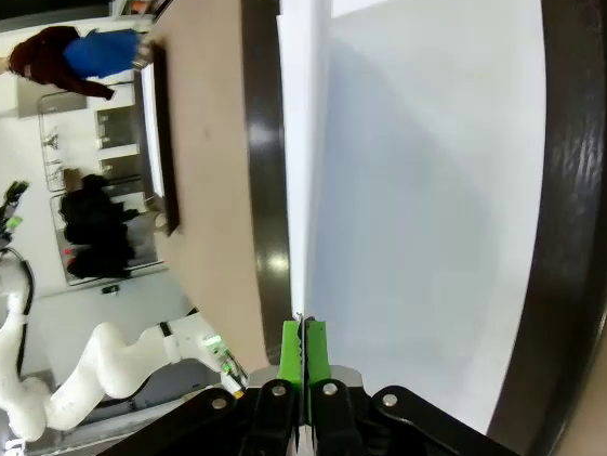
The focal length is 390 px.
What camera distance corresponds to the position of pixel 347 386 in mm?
107

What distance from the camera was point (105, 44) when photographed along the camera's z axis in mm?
1886

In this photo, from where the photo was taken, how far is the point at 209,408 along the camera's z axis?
0.314 ft

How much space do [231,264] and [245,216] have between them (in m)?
0.106

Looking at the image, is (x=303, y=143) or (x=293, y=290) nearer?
(x=303, y=143)

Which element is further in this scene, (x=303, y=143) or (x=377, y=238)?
(x=303, y=143)

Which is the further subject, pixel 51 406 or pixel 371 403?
pixel 51 406

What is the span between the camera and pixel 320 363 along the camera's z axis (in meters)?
0.119

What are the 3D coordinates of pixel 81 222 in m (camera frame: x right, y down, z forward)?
(-2.354, -0.059, 3.692)

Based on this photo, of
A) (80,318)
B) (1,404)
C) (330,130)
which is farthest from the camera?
(80,318)

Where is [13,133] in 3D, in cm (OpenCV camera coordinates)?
(-307.4, -100.0, 324.8)

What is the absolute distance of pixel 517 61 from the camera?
0.452 ft

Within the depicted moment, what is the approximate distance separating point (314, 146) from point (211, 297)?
1.476 ft

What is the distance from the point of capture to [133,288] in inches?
169.91

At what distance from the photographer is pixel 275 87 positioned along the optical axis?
308 mm

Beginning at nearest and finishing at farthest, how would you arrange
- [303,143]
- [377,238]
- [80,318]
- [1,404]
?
1. [377,238]
2. [303,143]
3. [1,404]
4. [80,318]

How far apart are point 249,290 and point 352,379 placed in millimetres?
380

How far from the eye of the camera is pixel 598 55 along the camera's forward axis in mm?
105

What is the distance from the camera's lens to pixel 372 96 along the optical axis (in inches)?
8.68

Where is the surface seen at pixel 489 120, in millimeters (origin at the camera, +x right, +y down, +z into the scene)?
(84, -48, 158)

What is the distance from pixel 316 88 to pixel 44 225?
441.9cm

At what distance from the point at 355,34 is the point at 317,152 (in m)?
0.088

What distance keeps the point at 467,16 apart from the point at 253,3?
198 mm
